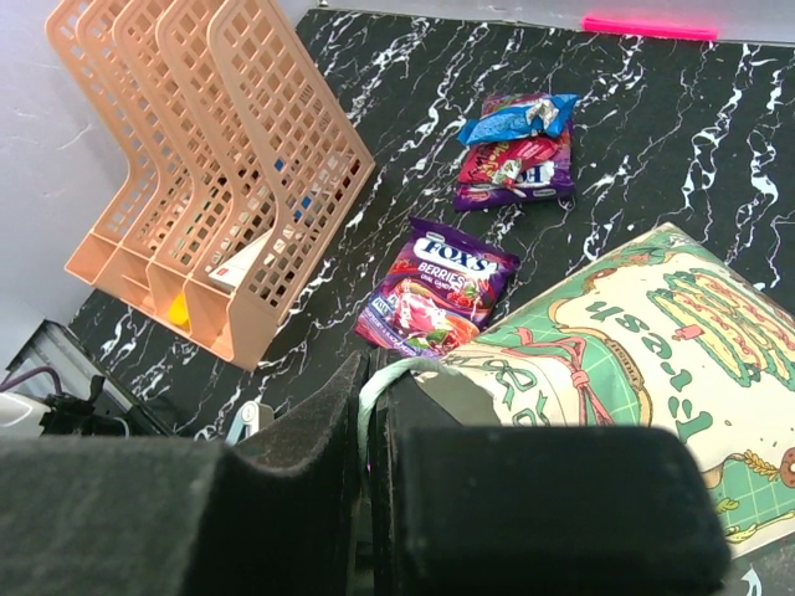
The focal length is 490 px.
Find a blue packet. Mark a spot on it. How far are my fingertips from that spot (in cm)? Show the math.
Where the fingertips would meet: pixel (371, 357), depth ≈ 14.9 cm
Blue packet: pixel (544, 114), depth ≈ 48.6 cm
Ahead = object depth - fingertip depth = 48.6 - 14.9 = 33.7 cm
Right of the fingertips ≈ 15.4 cm
Down from the fingertips ≈ -20.5 cm
Straight-line distance = sqrt(ahead^2 + right^2 + down^2) = sqrt(33.7^2 + 15.4^2 + (-20.5)^2) = 42.3 cm
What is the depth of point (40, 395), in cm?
71.9
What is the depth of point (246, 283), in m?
0.539
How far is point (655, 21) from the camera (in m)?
0.576
